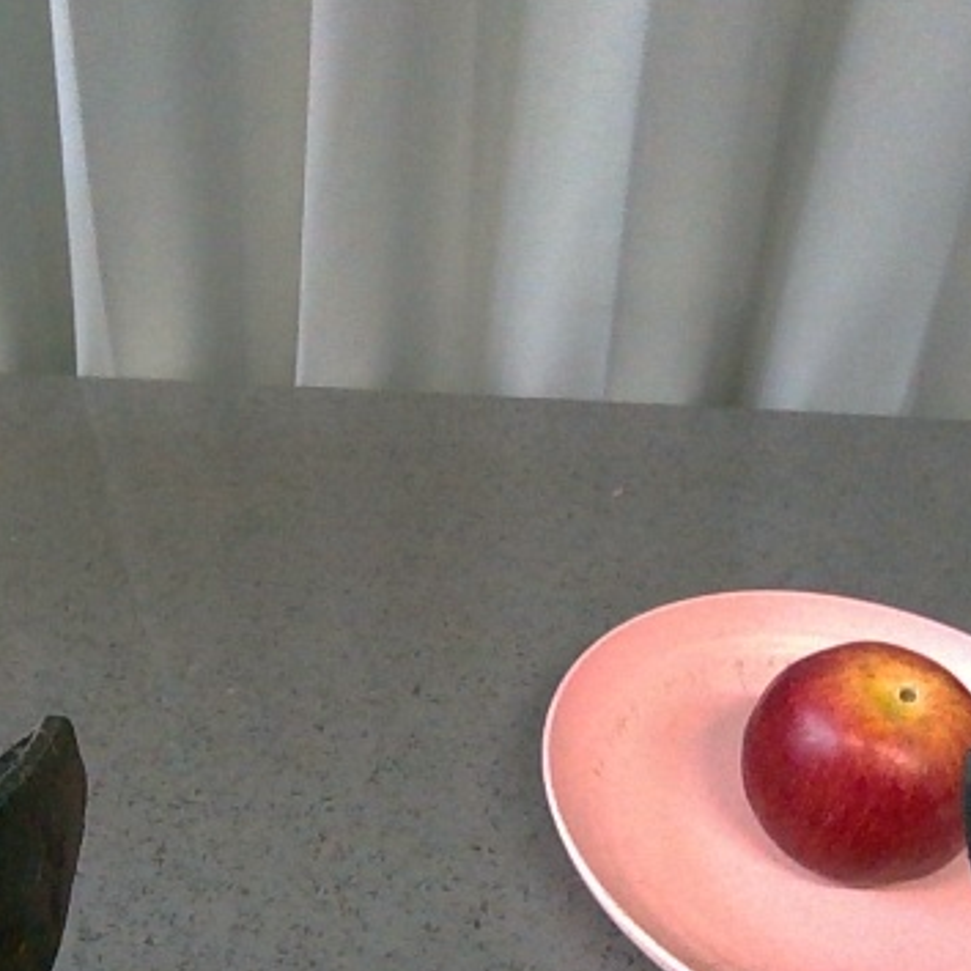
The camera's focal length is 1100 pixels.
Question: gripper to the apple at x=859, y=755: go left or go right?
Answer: Right

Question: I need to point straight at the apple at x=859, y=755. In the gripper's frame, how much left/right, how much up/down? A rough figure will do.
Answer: Right by 0.13 metres; down by 0.17 metres

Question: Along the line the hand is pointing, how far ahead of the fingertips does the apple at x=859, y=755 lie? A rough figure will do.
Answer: 0.19 metres

